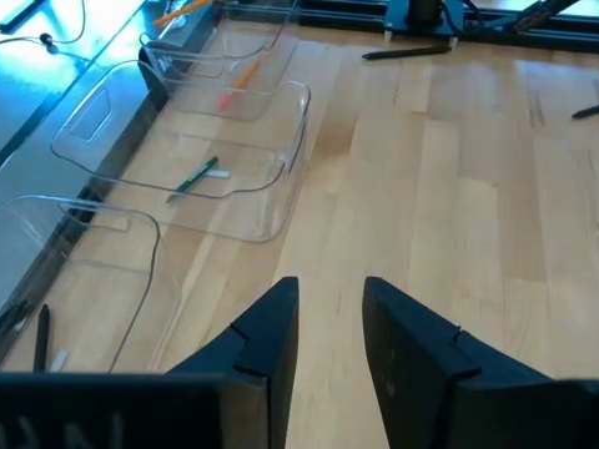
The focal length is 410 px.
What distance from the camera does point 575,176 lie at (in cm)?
50.0

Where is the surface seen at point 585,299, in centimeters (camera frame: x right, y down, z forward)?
(28.9, 7.6, 40.7)

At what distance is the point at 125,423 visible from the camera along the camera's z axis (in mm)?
36

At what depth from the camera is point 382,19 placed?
0.692 m

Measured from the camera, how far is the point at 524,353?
37.9 cm

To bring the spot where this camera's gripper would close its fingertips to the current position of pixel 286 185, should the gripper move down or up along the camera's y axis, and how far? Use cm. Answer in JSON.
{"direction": "up", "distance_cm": 7.0}

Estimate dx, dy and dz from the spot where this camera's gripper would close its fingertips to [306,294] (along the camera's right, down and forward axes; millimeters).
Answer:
(-2, 54, 314)

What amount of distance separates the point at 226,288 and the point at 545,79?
1.848ft

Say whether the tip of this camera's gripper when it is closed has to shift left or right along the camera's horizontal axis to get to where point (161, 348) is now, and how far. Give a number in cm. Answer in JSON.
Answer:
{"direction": "left", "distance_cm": 14.6}

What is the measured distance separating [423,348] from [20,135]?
2382 millimetres

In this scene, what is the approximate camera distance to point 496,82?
24.00 inches

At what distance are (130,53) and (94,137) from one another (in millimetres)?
282

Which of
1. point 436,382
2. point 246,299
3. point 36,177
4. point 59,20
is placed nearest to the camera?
point 436,382

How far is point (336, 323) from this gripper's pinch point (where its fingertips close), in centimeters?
30.6

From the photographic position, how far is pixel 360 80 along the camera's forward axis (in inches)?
24.65

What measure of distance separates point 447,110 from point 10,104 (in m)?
2.345

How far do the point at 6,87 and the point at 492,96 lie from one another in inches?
99.00

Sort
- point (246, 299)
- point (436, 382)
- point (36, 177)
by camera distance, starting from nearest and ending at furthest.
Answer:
point (436, 382), point (246, 299), point (36, 177)

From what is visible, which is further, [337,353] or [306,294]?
[306,294]

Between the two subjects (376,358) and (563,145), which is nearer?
(376,358)

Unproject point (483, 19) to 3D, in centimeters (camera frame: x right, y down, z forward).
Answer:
(30.3, -33.9, 66.8)

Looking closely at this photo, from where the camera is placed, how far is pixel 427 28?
0.667 metres

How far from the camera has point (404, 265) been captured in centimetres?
43.9

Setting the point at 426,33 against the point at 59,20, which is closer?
the point at 426,33

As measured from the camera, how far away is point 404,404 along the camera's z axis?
3.16 inches

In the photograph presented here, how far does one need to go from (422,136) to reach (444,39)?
0.750 feet

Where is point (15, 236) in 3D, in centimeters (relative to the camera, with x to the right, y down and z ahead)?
(-30.4, 1.3, 42.4)
